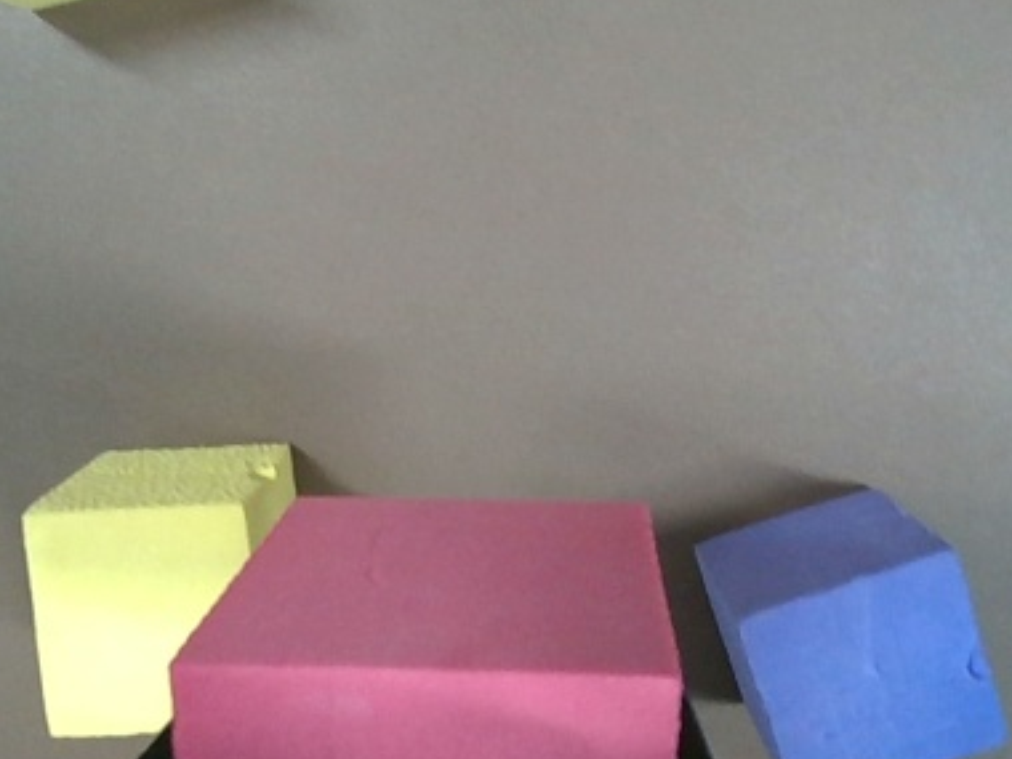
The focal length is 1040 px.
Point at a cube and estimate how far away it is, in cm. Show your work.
Location: (840, 600)
Edges: (740, 681), (970, 604)
Apparent size = sqrt((970 - 740)^2 + (681 - 604)^2) = 243 px
Real size ≈ 6.3 cm
Distance = focal length * real size / apparent size = 1040 * 6.3 / 243 = 27.0 cm
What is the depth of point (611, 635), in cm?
12.5
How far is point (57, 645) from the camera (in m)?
0.268
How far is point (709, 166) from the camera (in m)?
0.306
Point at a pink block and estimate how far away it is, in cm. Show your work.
Location: (427, 693)
Edges: (177, 743), (675, 743)
Apparent size = 675 - 177 = 498 px
Real size ≈ 5.8 cm
Distance = focal length * real size / apparent size = 1040 * 5.8 / 498 = 12.1 cm
